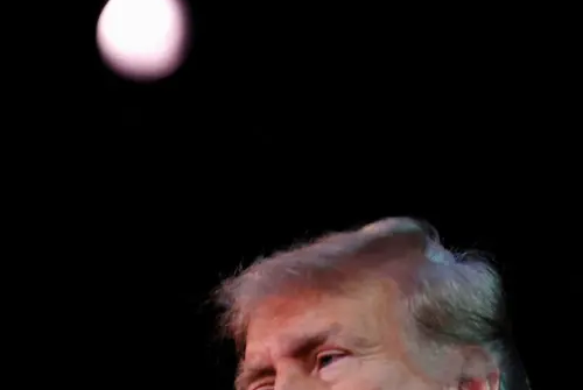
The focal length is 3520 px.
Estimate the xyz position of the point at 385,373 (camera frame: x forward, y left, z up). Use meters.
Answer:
(6.41, -0.17, -0.32)

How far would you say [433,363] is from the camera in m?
6.52

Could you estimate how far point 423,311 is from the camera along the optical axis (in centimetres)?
658

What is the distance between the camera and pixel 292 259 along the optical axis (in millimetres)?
6712

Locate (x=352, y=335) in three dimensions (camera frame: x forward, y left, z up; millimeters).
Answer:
(6480, -112, -259)

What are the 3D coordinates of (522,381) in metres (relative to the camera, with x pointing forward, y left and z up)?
(6.91, -0.45, -0.36)

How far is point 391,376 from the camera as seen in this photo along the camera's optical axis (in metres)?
6.41

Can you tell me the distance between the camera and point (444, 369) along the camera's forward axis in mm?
6535

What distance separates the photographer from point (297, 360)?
6519 mm

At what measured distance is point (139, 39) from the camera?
958 centimetres

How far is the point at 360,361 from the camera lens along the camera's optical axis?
6.43 metres

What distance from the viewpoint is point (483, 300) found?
6812mm
